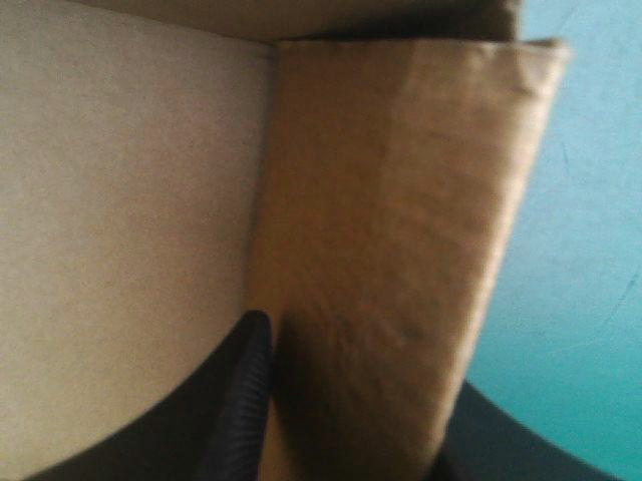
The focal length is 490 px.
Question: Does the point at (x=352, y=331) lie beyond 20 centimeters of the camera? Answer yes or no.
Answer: no

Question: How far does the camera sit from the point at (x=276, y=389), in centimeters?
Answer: Roughly 12.2 centimeters from the viewpoint.

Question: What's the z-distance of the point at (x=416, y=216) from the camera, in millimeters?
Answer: I'd say 68 millimeters.

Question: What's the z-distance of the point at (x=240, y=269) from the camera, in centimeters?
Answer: The depth is 16.8 centimeters.

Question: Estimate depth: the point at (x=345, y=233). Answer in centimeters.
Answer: 8.7 centimeters or so.

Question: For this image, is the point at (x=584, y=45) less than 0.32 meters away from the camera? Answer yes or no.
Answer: yes

